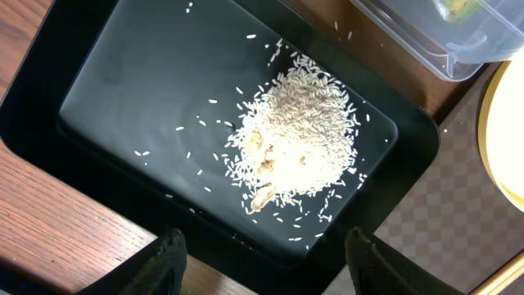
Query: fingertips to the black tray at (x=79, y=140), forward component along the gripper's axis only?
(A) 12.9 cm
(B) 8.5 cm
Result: A
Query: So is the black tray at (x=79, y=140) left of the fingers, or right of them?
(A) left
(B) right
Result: A
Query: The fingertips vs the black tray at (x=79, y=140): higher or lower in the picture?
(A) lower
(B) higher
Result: A
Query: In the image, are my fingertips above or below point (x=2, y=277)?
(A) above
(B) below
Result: A
